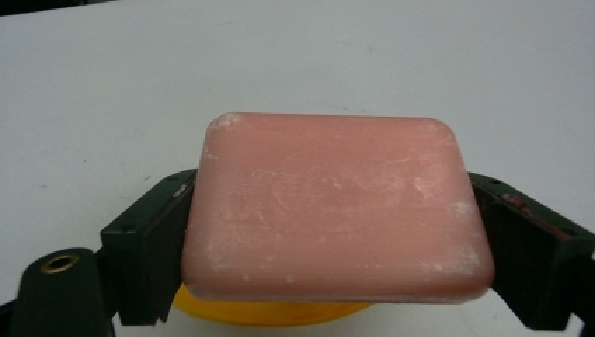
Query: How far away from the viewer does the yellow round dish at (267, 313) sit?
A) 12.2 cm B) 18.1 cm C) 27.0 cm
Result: A
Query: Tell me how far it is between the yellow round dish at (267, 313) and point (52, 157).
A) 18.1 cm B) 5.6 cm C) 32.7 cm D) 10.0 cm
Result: A
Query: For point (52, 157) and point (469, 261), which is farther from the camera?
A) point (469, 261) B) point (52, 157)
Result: B
